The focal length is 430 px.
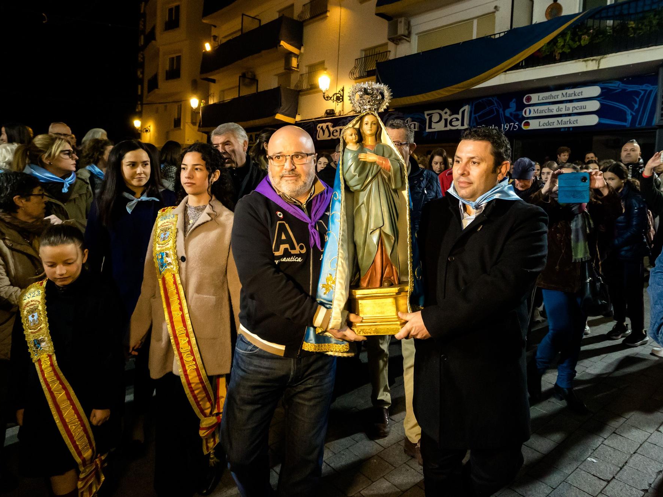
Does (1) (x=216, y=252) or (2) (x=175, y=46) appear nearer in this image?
(1) (x=216, y=252)

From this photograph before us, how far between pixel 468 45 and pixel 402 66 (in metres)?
2.28

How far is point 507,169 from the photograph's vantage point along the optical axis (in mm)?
2250

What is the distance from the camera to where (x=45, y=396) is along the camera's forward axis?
236 cm

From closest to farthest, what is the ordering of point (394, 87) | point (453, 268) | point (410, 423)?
point (453, 268) < point (410, 423) < point (394, 87)

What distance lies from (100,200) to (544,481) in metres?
3.68

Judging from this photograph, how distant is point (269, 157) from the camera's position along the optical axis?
2.22 metres

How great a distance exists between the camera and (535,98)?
37.9 ft

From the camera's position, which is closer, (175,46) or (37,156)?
(37,156)

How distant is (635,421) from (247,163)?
4.09 metres

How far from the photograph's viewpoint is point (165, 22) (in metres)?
26.2

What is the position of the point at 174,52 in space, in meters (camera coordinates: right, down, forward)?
(-9.42, -11.78, 25.80)

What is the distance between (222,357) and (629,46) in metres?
11.4

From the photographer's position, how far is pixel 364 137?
7.26ft

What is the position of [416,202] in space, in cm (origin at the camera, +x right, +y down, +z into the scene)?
(64, -34, 328)

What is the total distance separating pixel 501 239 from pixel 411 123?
12740mm

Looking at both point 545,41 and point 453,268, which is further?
point 545,41

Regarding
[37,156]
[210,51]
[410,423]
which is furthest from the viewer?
[210,51]

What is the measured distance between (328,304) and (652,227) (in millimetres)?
5745

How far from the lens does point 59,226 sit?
2514 millimetres

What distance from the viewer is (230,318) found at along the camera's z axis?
267cm

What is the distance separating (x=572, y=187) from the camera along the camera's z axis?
12.1 ft

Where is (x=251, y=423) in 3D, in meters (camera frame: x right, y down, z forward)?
(-0.41, 0.91, 2.23)
